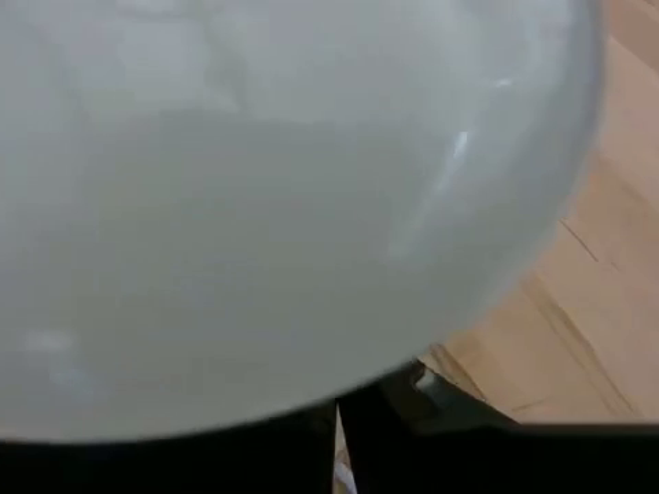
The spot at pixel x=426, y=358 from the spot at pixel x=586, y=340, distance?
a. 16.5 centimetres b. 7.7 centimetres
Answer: b
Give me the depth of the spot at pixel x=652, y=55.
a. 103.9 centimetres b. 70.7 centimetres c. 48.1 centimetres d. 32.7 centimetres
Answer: d
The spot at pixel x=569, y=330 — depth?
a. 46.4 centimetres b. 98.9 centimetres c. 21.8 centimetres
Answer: c
